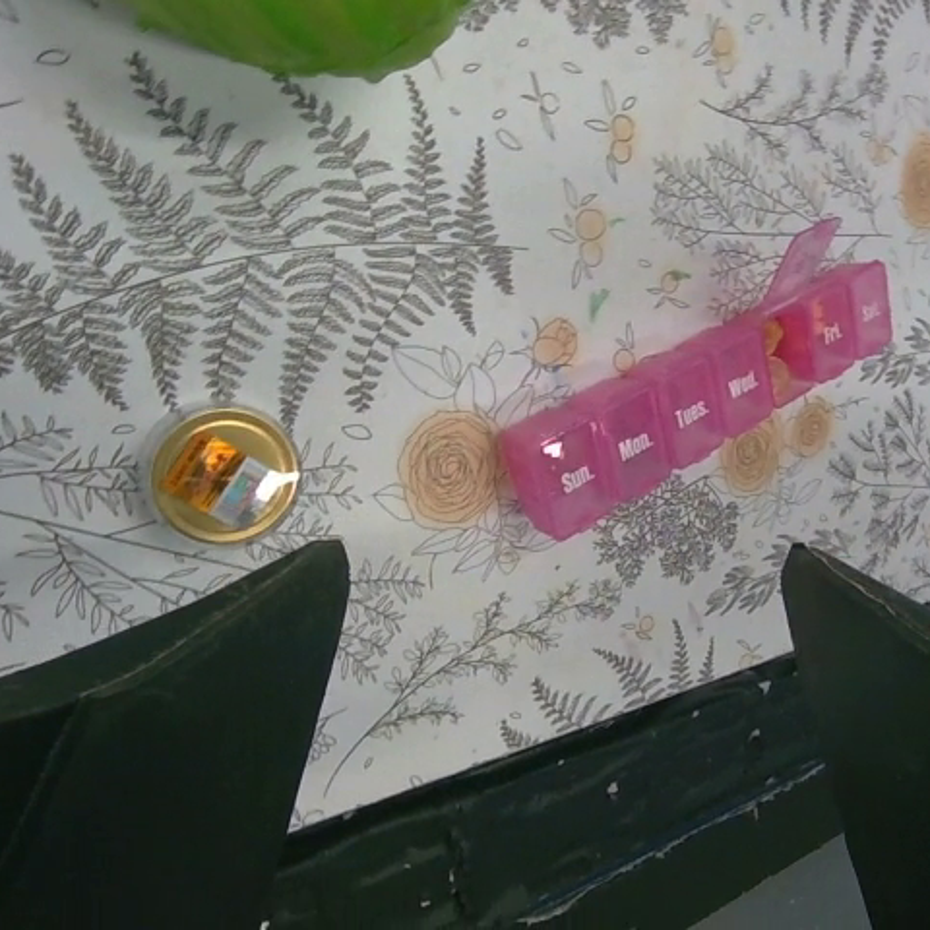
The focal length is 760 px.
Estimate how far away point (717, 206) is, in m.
0.301
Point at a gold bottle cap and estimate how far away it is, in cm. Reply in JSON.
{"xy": [223, 475], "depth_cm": 19.8}
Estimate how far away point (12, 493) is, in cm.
18.4
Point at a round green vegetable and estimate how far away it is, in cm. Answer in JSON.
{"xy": [369, 39], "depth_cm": 15.0}
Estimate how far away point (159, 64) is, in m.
0.186
